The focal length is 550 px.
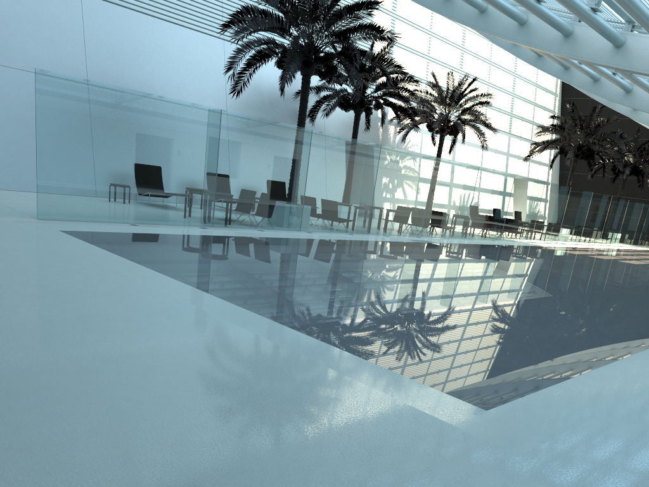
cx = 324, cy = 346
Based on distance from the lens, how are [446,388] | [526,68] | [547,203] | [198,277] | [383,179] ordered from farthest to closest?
[526,68], [547,203], [383,179], [198,277], [446,388]

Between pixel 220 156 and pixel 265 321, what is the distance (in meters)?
8.36

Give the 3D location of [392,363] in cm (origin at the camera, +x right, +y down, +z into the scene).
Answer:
(62, 15, 503)

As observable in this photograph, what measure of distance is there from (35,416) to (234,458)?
3.80 ft

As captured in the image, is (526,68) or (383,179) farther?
(526,68)

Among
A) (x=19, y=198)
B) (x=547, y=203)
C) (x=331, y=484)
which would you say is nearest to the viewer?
(x=331, y=484)

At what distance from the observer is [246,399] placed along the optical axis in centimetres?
369

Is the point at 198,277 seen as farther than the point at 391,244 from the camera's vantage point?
No

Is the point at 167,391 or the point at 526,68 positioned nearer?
the point at 167,391

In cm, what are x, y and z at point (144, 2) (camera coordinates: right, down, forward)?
(-570, -1092, 1754)

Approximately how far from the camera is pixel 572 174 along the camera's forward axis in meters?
28.5

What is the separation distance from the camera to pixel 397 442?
337 cm

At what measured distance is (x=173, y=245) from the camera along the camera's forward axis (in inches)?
397

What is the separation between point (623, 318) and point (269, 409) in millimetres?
7635

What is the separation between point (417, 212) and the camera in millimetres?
18653

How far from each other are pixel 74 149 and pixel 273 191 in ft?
16.4

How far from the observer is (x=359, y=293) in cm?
798

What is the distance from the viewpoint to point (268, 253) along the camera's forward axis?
10.7 meters

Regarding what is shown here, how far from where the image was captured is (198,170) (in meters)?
12.5

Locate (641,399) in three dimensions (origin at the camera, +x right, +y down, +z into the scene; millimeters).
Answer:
(2777, 463, 4847)

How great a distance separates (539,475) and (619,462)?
71 cm

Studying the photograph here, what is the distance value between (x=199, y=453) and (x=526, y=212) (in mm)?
23990

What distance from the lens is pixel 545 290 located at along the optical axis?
10.9m
